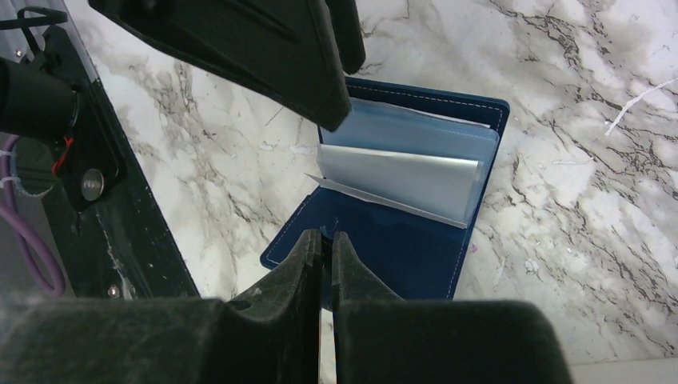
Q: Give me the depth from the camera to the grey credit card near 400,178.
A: 178 millimeters.
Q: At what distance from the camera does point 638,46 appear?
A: 186 millimeters.
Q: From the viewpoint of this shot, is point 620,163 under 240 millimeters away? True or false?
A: True.
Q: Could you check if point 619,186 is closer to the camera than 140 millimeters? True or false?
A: False.
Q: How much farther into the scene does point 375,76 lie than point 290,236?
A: 46 millimeters.
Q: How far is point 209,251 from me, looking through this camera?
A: 275 millimeters.
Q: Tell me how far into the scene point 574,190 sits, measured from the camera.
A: 191 millimeters.
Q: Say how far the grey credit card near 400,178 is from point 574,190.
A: 101 millimeters.
